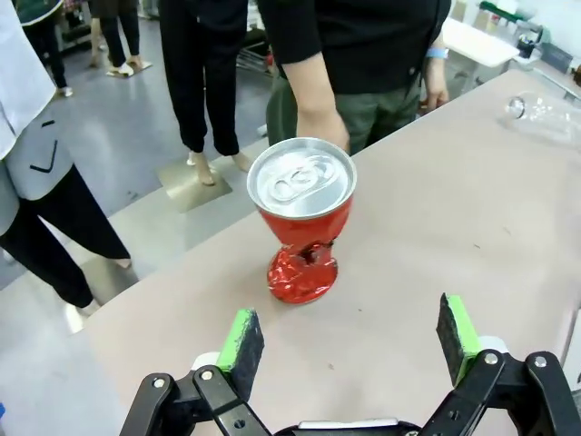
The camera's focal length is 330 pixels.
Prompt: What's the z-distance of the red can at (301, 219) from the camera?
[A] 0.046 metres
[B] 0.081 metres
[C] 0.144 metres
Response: [C] 0.144 metres

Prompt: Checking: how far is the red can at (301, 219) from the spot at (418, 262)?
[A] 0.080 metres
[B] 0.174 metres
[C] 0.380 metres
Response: [B] 0.174 metres

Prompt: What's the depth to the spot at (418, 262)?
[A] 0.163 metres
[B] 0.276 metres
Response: [B] 0.276 metres

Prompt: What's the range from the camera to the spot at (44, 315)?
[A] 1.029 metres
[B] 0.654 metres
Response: [A] 1.029 metres

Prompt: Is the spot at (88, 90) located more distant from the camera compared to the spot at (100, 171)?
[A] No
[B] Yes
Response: [B] Yes

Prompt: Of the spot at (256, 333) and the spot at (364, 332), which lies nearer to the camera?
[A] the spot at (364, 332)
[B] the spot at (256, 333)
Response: [B] the spot at (256, 333)

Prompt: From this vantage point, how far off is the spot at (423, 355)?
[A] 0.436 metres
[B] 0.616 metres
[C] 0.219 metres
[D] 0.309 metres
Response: [C] 0.219 metres

